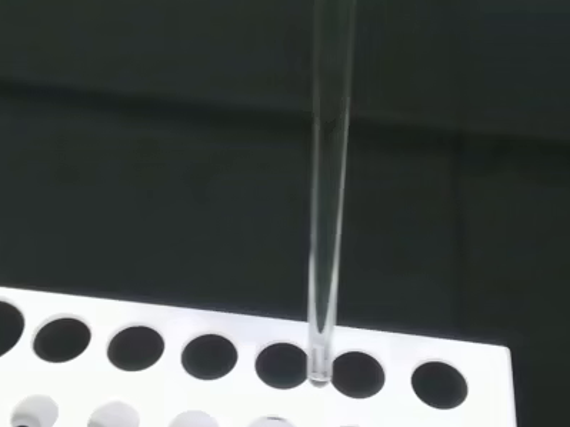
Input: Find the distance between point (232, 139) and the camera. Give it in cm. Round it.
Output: 56 cm.
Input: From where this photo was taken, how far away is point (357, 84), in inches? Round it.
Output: 24 in, roughly.
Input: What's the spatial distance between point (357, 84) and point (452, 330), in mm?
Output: About 207 mm, straight-line.
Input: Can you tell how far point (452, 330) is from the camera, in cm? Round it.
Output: It's roughly 47 cm from the lens.
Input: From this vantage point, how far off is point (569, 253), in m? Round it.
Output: It's 0.51 m away.
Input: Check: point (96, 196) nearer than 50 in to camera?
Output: yes
